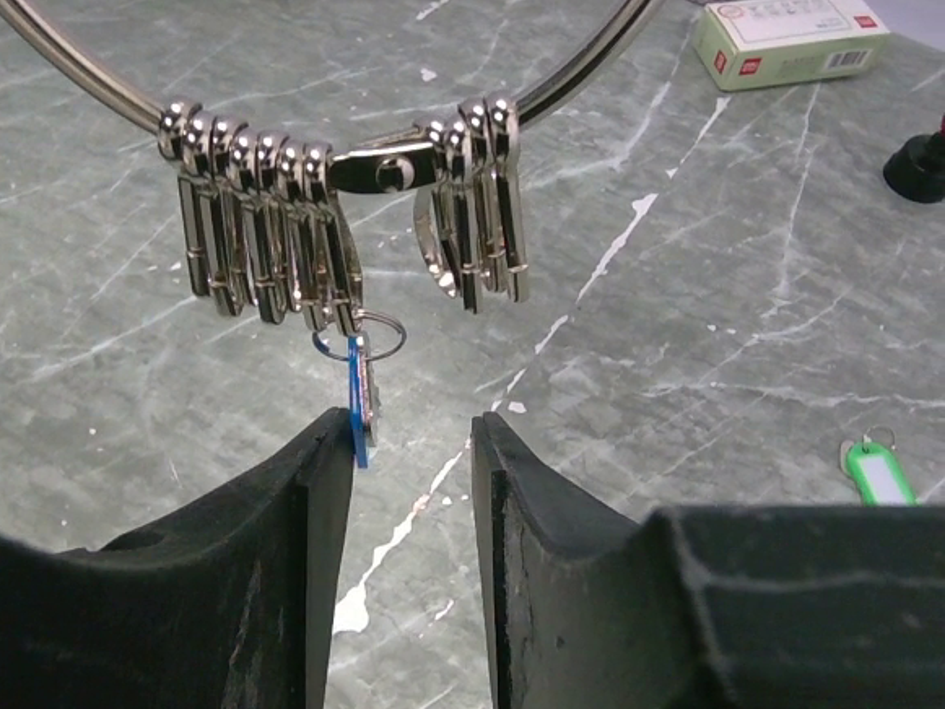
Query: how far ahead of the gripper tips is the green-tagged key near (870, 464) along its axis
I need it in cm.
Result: 7.1
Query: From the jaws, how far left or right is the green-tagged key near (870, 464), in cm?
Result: right by 21.5
